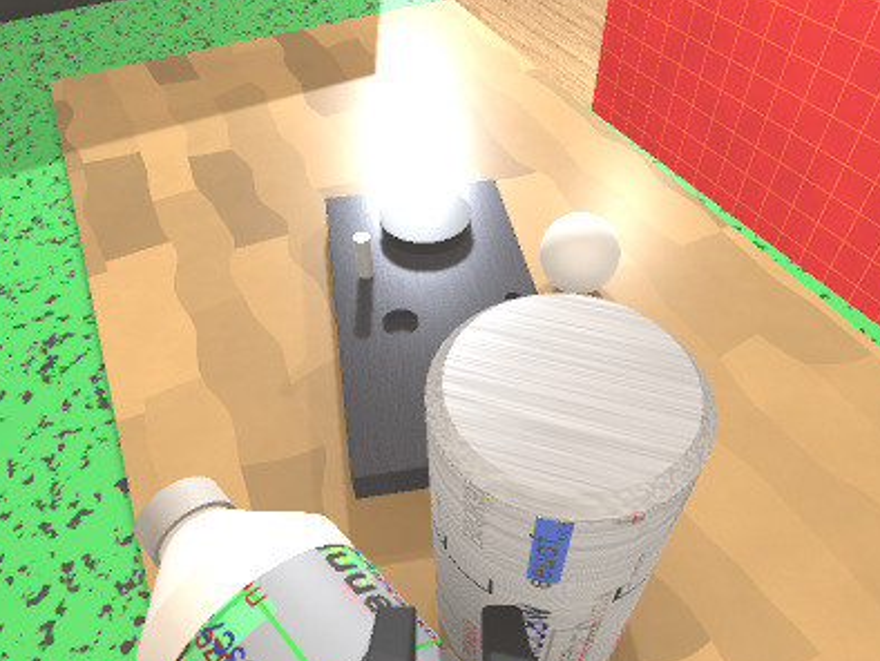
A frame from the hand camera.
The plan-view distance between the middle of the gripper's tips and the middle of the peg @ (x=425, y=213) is 24cm.
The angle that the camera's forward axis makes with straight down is 44°.
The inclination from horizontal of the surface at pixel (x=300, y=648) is 2°.
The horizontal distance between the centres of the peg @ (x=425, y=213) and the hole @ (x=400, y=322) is 7cm.
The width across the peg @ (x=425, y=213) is 5cm.
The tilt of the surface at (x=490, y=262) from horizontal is 0°.
